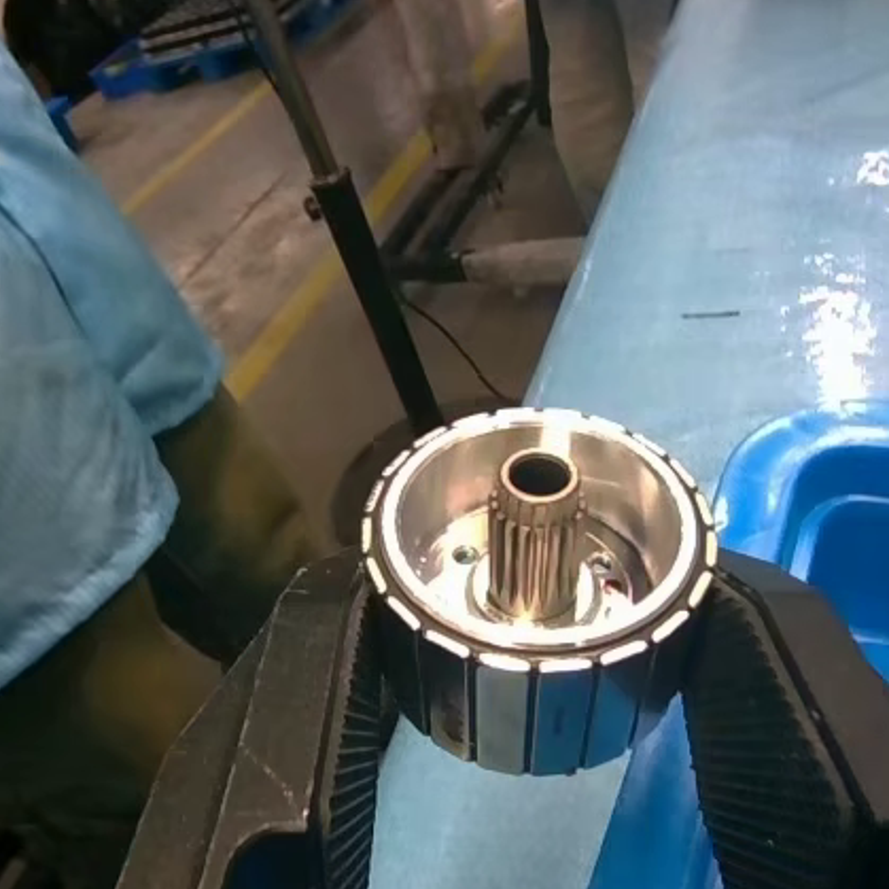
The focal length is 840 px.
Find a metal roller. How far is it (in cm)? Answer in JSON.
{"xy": [542, 548], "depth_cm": 8.7}
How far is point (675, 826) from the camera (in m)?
0.114
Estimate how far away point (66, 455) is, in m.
0.487
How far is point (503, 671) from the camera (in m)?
0.077
